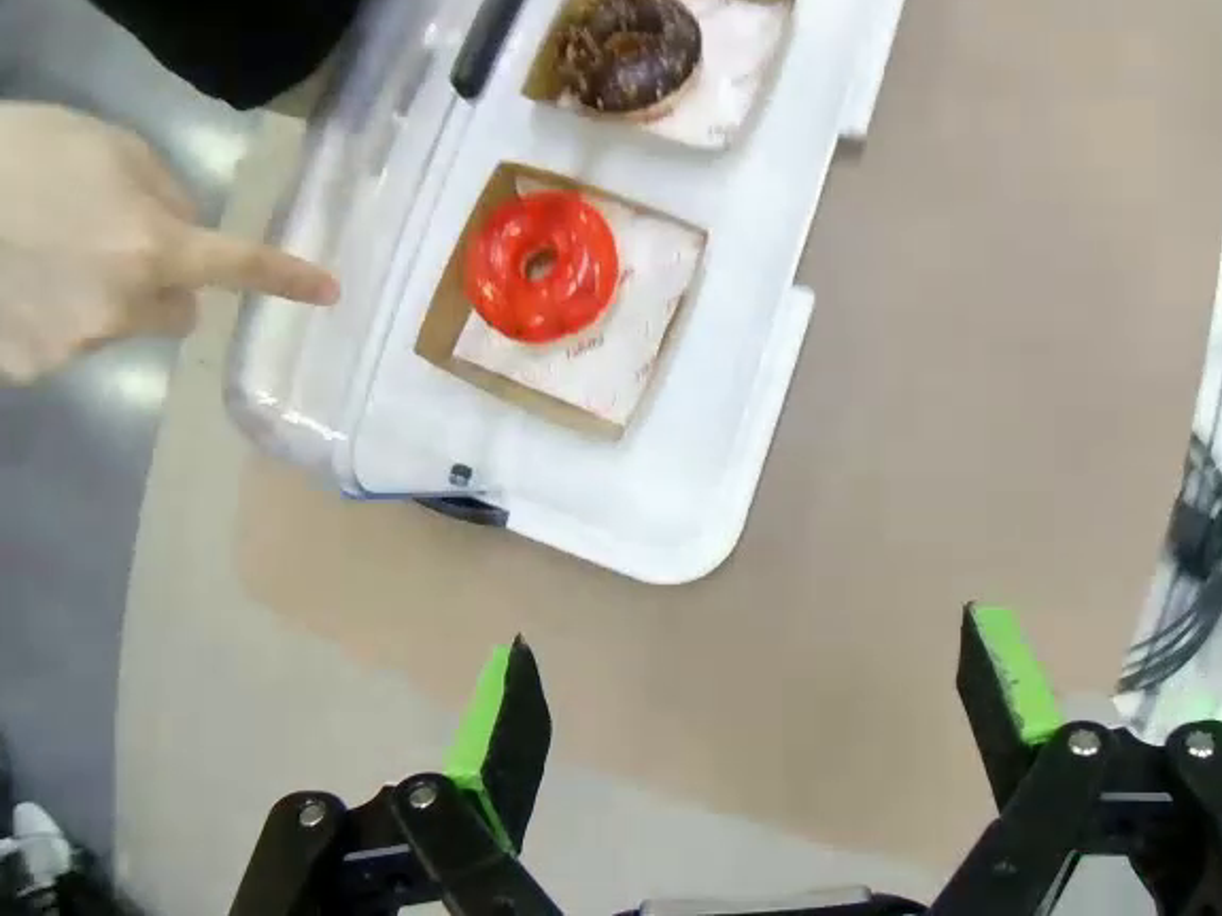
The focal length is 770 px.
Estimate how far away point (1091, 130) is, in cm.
41.6
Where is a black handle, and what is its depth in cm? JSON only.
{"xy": [494, 22], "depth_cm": 26.7}
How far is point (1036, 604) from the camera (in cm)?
40.3
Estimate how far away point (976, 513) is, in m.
0.41
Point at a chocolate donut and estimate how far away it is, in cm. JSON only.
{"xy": [630, 49], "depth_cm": 43.8}
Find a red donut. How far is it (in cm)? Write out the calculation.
Position in the image: (540, 268)
Edge pixels: (465, 292), (615, 242)
Apparent size = √((615 − 465)² + (292 − 242)²) = 158 px
True size ≈ 9.1 cm
Distance = focal length × true size ÷ apparent size = 770 × 9.1 ÷ 158 = 44.3 cm
